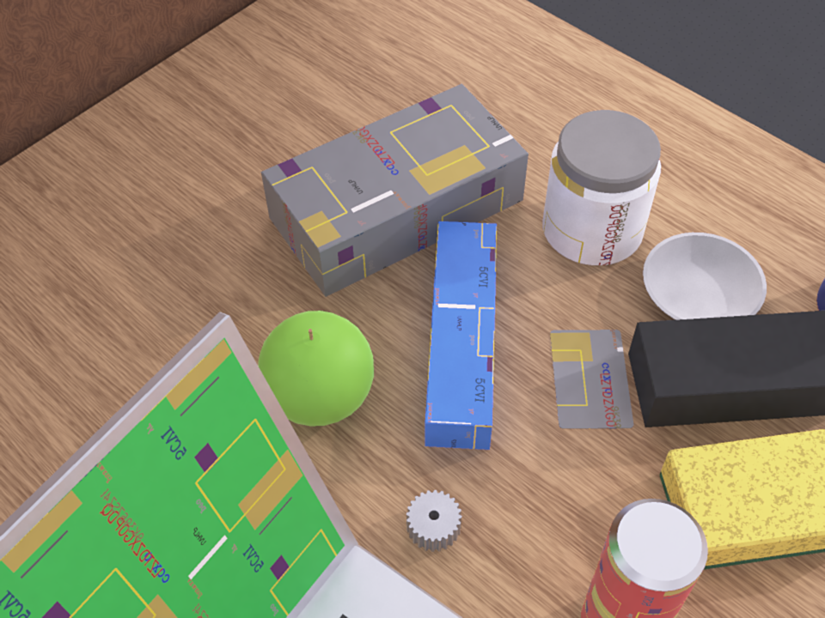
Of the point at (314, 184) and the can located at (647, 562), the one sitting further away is the point at (314, 184).
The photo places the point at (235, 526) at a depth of 60 cm.
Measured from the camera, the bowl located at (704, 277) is 83 cm away.
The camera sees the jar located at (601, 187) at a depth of 76 cm.
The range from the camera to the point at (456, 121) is 86 cm.
